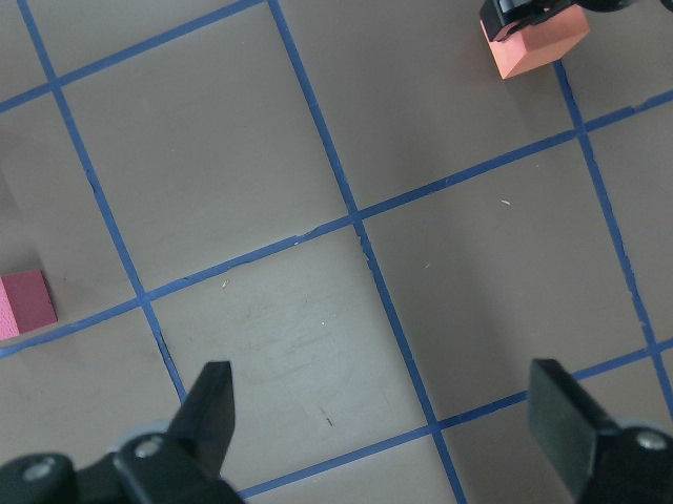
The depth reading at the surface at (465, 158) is 49.4 centimetres.
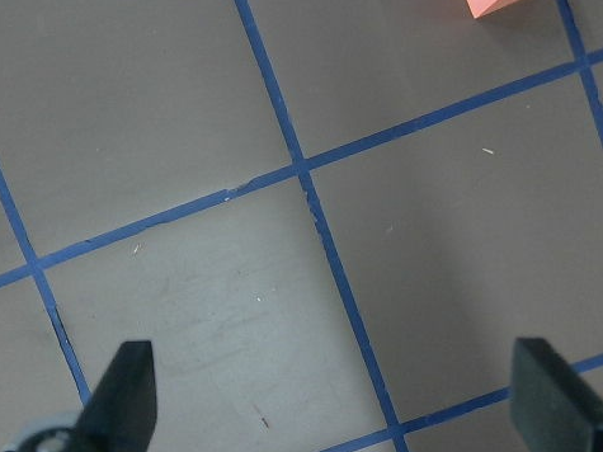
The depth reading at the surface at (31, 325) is 48.5 centimetres.
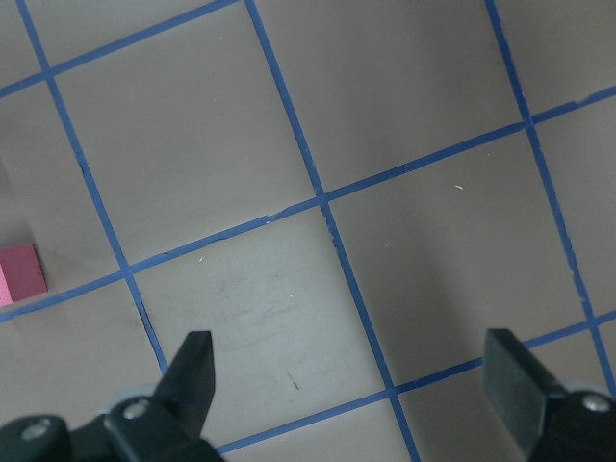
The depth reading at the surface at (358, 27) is 49.6 centimetres.
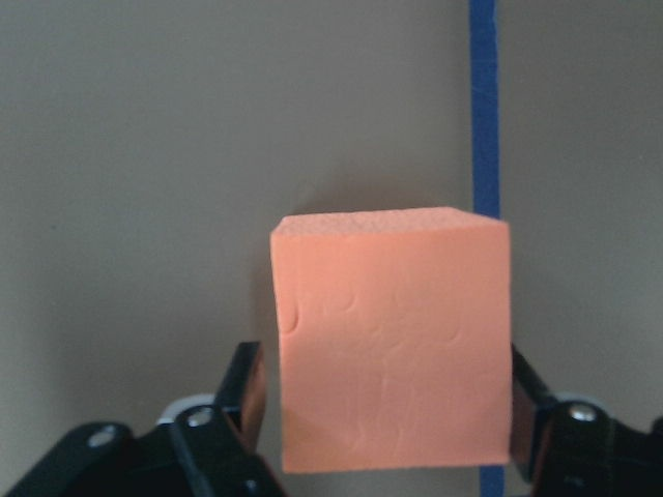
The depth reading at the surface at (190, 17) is 16.6 centimetres.
